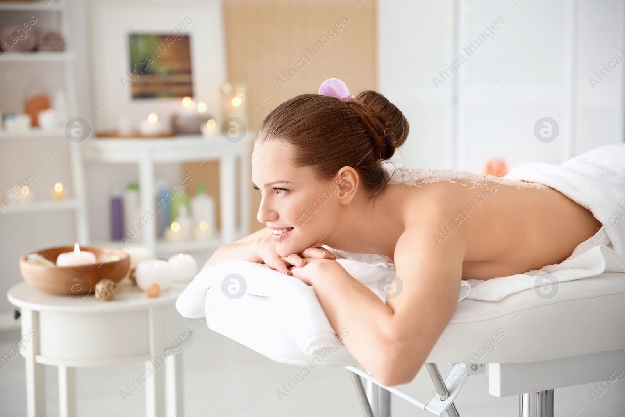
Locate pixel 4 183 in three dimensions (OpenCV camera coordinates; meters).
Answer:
(-1.41, -0.12, 2.72)

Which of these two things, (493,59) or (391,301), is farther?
(493,59)

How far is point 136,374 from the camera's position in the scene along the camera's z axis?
2232mm

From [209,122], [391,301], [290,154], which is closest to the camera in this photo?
[391,301]

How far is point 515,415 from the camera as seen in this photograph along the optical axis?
6.20 feet

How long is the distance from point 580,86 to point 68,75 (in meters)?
2.27

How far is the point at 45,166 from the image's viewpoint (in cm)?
282

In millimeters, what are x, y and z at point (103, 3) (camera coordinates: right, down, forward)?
(-999, -979, 2838)

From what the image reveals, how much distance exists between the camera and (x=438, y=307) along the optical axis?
0.84 meters

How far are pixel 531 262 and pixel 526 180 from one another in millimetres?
275

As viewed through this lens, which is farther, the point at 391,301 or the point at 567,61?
the point at 567,61

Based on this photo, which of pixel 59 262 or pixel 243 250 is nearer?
pixel 243 250

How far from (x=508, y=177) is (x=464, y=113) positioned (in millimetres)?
1927

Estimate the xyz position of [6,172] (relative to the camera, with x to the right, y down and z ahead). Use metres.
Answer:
(-1.41, -0.16, 2.74)

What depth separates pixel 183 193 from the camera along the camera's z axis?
3029 millimetres

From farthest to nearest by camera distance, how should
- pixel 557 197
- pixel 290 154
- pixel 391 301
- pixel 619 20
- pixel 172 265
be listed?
pixel 619 20
pixel 172 265
pixel 557 197
pixel 290 154
pixel 391 301

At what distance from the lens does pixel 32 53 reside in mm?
2521

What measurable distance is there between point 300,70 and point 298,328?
272cm

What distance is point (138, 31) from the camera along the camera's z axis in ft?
9.55

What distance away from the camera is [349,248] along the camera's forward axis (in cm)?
120

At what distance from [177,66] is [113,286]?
1886mm

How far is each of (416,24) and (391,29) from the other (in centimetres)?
17

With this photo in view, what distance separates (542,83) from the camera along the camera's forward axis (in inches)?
110
